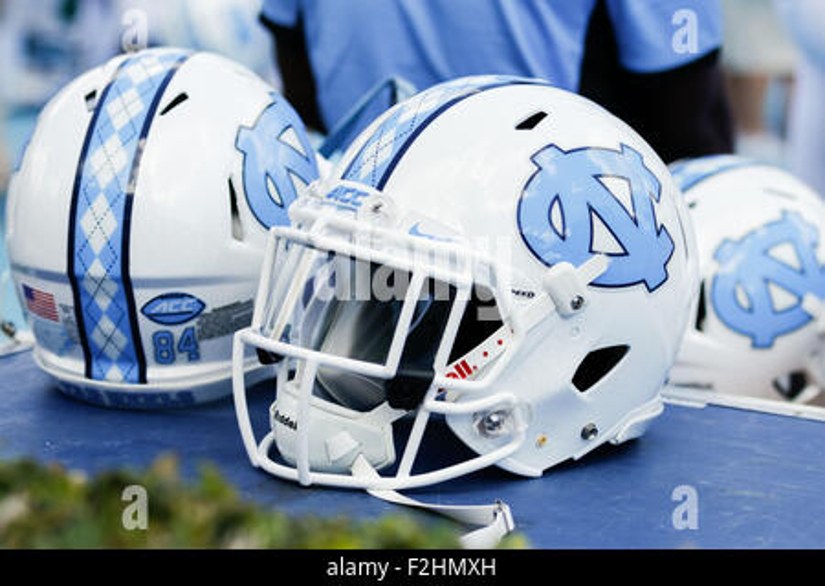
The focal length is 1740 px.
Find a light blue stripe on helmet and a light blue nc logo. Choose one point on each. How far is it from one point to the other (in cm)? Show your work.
Light blue stripe on helmet: at (114, 215), depth ≈ 120.2 cm
Light blue nc logo: at (591, 202), depth ≈ 110.9 cm
Gap in the image plane ≈ 32.0 cm
Depth gap = 120.2 - 110.9 = 9.3 cm
Straight-line distance = √(gap in the image plane² + depth gap²) = √(32.0² + 9.3²) = 33.3 cm
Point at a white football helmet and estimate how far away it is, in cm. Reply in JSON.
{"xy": [470, 290], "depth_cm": 106.0}
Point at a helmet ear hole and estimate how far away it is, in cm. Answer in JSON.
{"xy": [598, 367], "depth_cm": 115.0}
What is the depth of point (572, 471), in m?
1.142
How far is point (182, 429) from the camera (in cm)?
120.1
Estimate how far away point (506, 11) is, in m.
1.361
